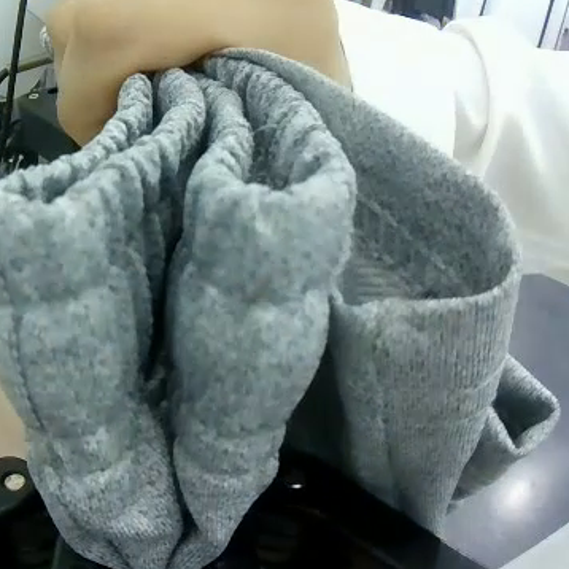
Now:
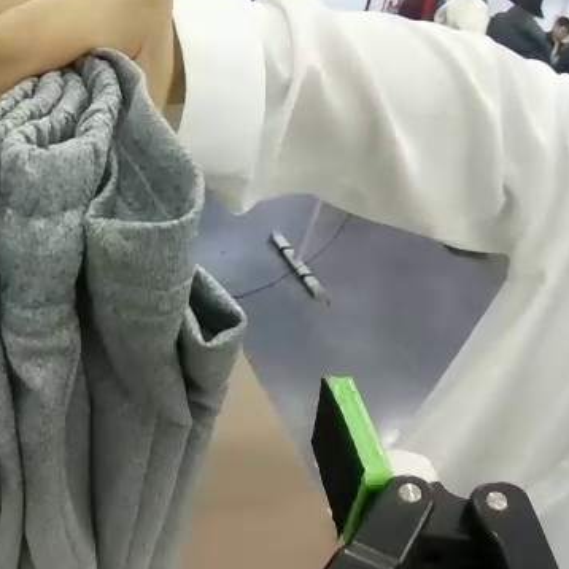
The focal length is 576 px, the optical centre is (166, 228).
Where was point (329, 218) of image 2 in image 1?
hidden
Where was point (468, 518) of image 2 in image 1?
on the gripper
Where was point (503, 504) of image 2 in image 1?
on the gripper
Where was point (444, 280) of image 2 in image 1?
out of view
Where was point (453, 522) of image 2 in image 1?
on the gripper
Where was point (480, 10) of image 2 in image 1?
out of view
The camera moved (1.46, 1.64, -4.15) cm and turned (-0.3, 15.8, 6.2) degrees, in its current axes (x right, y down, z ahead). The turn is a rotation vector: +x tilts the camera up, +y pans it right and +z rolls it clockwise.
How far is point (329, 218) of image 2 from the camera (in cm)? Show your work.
In image 1: hidden, so can't triangulate
Depth by eye ~ 316.0 cm
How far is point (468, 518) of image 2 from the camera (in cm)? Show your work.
In image 1: it moves with the camera, so can't triangulate
Depth by eye ~ 8.6 cm
